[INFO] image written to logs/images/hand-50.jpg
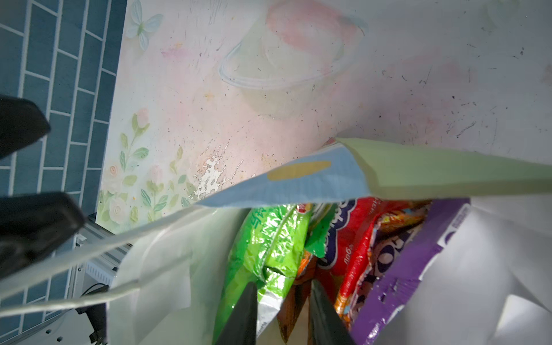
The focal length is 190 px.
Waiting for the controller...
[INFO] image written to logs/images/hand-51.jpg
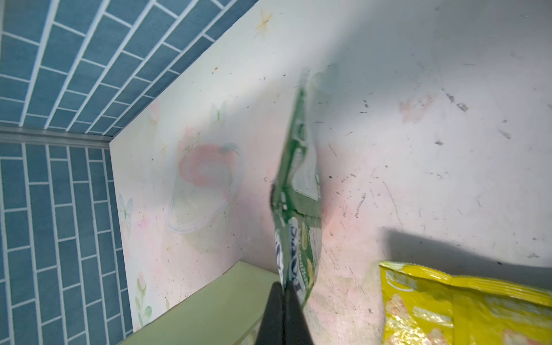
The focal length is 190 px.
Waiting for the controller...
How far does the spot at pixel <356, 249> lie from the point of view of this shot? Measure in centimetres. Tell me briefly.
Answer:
The spot at pixel <356, 249> sits 22.1 centimetres from the camera.
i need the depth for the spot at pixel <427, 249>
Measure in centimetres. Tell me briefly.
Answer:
The depth of the spot at pixel <427, 249> is 18.5 centimetres.
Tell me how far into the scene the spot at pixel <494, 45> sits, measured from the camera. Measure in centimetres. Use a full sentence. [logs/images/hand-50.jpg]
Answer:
The spot at pixel <494, 45> appears at a camera distance of 26.0 centimetres.
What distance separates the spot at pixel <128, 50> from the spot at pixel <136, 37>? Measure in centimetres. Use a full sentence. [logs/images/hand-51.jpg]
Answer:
A straight line from the spot at pixel <128, 50> to the spot at pixel <136, 37> would be 3.8 centimetres long.
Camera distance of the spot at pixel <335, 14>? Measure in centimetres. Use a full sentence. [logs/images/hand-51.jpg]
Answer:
From the lens, the spot at pixel <335, 14> is about 22.7 centimetres away.
